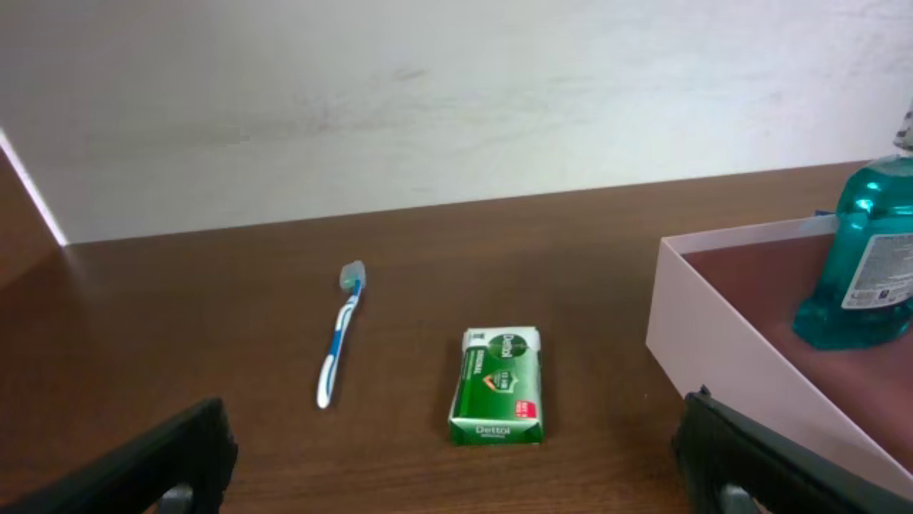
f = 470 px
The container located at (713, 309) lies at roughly 0.26 meters from the camera.
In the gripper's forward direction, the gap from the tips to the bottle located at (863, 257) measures 0.18 meters.
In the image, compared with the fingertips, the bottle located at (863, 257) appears higher.
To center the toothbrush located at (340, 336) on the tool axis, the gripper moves 0.10 meters left and 0.16 meters down.
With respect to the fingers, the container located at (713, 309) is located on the right.
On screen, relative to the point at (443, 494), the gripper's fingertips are higher.
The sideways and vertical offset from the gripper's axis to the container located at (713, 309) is 0.14 meters right and 0.07 meters down.
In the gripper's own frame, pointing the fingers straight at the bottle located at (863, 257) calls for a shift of 0.25 meters right and 0.05 meters down.
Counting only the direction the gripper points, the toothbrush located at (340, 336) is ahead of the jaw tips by 0.25 meters.
